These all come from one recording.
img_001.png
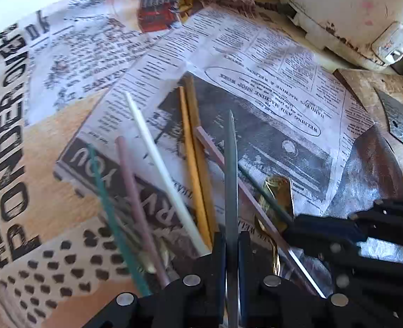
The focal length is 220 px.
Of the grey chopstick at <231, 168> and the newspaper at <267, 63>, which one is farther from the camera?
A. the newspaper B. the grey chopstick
A.
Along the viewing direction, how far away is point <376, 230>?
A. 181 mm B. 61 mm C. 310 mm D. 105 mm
D.
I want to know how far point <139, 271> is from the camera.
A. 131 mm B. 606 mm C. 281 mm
A.
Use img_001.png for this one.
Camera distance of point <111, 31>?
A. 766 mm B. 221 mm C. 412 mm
B.
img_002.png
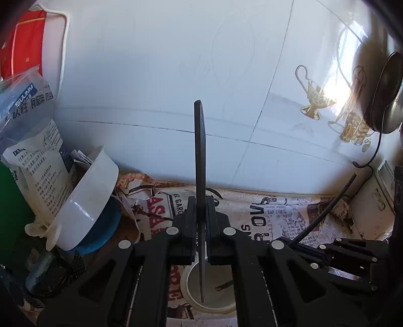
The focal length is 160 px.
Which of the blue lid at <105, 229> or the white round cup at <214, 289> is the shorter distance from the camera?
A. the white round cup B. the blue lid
A.
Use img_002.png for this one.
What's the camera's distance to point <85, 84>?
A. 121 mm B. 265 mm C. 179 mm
C.
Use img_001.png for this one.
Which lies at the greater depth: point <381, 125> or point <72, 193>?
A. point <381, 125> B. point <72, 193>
A.
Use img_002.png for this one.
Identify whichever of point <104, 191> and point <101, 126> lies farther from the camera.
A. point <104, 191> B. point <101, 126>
B.
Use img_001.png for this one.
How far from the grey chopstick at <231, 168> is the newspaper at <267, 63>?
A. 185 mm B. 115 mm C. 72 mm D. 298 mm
A.
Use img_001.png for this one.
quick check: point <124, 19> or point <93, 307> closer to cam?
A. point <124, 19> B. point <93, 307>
B.
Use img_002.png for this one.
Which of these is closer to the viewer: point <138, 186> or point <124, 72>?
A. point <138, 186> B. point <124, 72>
B.
